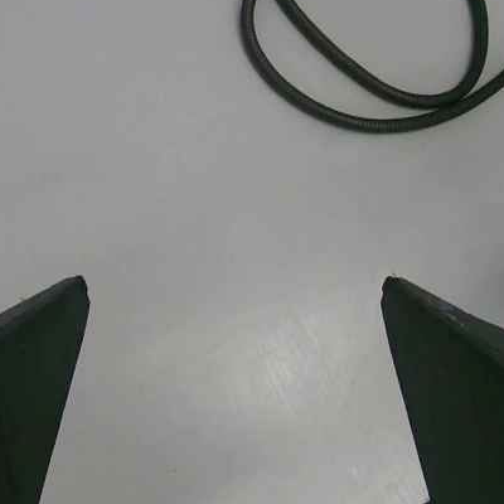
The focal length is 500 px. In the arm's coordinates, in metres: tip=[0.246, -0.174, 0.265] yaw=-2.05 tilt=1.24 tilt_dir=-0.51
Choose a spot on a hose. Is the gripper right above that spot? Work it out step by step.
Hose: at (447, 103)
Where the gripper would land: (209, 364)
Offset right in the image ≈ 0.227 m
Offset up in the image ≈ 0.249 m
Image right, in the arm's axes = (cos(yaw), sin(yaw)) = (cos(-2.05), sin(-2.05)) = (-0.461, -0.887)
Image up, in the arm's axes = (-sin(yaw), cos(yaw)) = (0.887, -0.461)
Move = offset right × image right + offset up × image up = 0.227 × (-0.461, -0.887) + 0.249 × (0.887, -0.461) = (0.116, -0.316) m
Target = tip + move = (0.246, -0.174) + (0.116, -0.316) = (0.362, -0.490) m
Length of the move = √(0.116² + (-0.316)²) = 0.337 m
Lined up (within 0.02 m)? 0.337 ≥ 0.02, so no
